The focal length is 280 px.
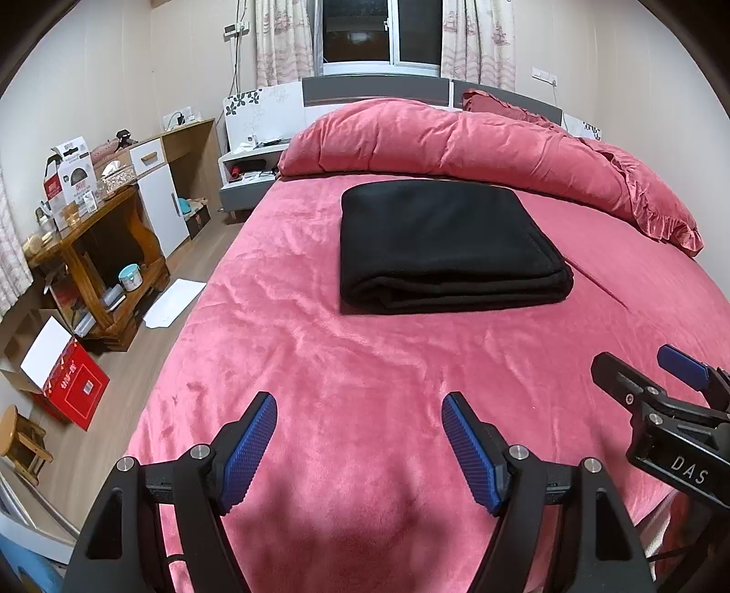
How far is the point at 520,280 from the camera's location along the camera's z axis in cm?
27.9

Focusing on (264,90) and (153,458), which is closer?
(153,458)

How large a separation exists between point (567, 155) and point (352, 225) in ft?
2.46

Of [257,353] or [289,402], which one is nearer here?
[289,402]

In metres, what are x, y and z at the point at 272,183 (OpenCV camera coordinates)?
(-0.498, -0.779, 1.423)

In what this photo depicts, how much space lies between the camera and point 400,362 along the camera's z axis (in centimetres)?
26.0

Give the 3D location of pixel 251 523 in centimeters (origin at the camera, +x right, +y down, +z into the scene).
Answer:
(-7.9, 15.0, 15.5)

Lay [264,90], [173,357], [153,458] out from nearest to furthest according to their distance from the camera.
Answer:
[153,458] < [173,357] < [264,90]

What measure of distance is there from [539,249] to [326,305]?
0.890 feet

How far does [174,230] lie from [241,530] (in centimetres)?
158.1

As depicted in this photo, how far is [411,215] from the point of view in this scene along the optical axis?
326mm

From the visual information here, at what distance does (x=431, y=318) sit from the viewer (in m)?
0.30

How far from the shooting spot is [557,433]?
0.20 meters

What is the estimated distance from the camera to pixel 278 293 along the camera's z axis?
13.46 inches

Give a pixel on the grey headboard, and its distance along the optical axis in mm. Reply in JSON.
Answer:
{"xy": [374, 91], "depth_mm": 1330}

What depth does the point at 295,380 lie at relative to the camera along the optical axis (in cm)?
25.0

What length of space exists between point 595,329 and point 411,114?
670 millimetres

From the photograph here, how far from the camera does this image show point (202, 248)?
1.41m

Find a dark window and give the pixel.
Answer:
[381,33]

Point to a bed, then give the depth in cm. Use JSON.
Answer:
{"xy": [365, 373], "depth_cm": 25.3}
